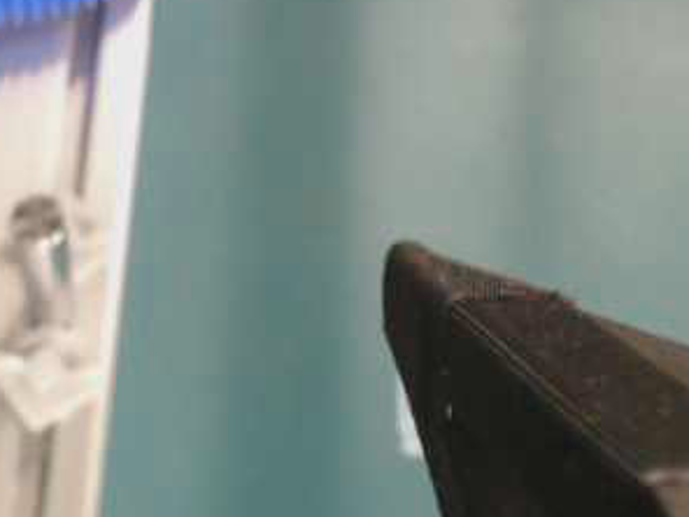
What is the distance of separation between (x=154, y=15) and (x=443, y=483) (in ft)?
0.998

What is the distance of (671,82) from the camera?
17.38 inches

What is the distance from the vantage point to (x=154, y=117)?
41.5 cm

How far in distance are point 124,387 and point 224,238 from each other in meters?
0.050

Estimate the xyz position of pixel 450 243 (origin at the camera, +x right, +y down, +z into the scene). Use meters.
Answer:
(0.029, -0.004, 0.406)

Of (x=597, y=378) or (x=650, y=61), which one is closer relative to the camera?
(x=597, y=378)

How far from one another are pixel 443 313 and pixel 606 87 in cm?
30.6

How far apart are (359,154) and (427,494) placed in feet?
0.320

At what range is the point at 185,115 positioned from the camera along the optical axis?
0.417 metres

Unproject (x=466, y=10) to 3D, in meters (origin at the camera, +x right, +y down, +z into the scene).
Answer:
(0.036, -0.074, 0.445)

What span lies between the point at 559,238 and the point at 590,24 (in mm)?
76

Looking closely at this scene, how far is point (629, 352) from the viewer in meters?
0.124

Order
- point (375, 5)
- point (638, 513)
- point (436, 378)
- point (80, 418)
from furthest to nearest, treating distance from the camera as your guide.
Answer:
1. point (375, 5)
2. point (80, 418)
3. point (436, 378)
4. point (638, 513)

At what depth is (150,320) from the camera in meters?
0.390

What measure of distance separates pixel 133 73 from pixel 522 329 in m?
0.279

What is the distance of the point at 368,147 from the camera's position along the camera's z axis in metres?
0.418

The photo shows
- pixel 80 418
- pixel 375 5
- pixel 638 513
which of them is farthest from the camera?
pixel 375 5

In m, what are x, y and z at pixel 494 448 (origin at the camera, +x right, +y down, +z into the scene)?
(0.013, 0.017, 0.134)

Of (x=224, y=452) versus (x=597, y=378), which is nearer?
(x=597, y=378)

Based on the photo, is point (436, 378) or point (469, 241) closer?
point (436, 378)

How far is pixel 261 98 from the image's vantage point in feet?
1.384

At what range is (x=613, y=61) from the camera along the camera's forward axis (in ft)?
1.451

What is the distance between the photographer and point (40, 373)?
353 millimetres
